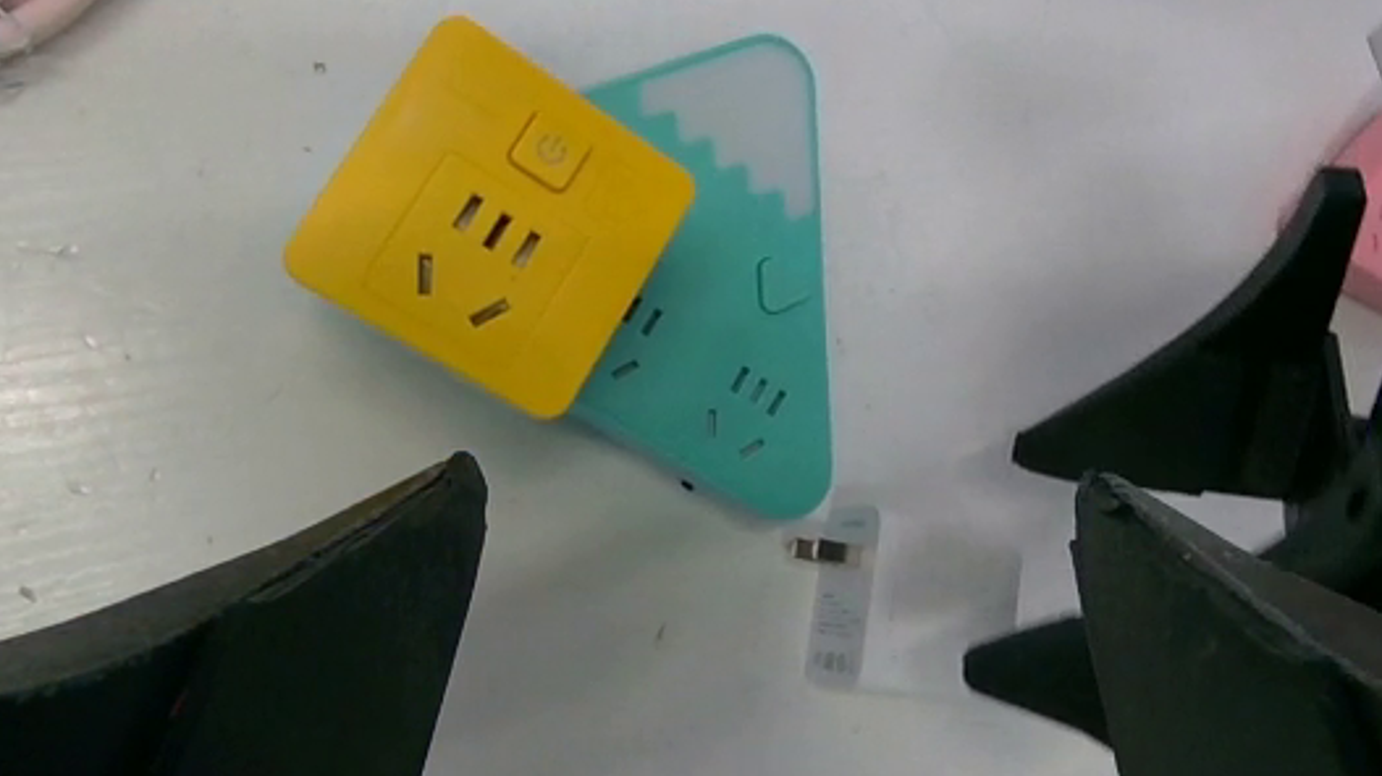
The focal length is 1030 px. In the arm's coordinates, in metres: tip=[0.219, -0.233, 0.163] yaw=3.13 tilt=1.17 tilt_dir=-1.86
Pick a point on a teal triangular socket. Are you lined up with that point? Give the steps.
Teal triangular socket: pixel (730, 297)
Where the gripper would land if lowered straight down: (494, 530)
Offset right in the image ≈ 0.047 m
Offset up in the image ≈ 0.063 m
Image right, in the arm's axes = (cos(yaw), sin(yaw)) = (cos(3.13), sin(3.13)) = (-1.000, 0.012)
Image up, in the arm's axes = (-sin(yaw), cos(yaw)) = (-0.012, -1.000)
Move = offset right × image right + offset up × image up = 0.047 × (-1.000, 0.012) + 0.063 × (-0.012, -1.000) = (-0.048, -0.062) m
Goal = tip + move = (0.219, -0.233) + (-0.048, -0.062) = (0.171, -0.295) m
Distance to move = √((-0.048)² + (-0.062)²) = 0.078 m
Lined up (within 0.02 m)? 0.078 ≥ 0.02, so no
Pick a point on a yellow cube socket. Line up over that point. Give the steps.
Yellow cube socket: pixel (489, 252)
Where the gripper would land if lowered straight down: (494, 530)
Offset right in the image ≈ -0.029 m
Offset up in the image ≈ 0.049 m
Image right, in the arm's axes = (cos(yaw), sin(yaw)) = (cos(3.13), sin(3.13)) = (-1.000, 0.012)
Image up, in the arm's axes = (-sin(yaw), cos(yaw)) = (-0.012, -1.000)
Move = offset right × image right + offset up × image up = -0.029 × (-1.000, 0.012) + 0.049 × (-0.012, -1.000) = (0.028, -0.049) m
Goal = tip + move = (0.219, -0.233) + (0.028, -0.049) = (0.247, -0.282) m
Distance to move = √(0.028² + (-0.049)²) = 0.056 m
Lined up before the move (within 0.02 m)? 0.056 ≥ 0.02, so no
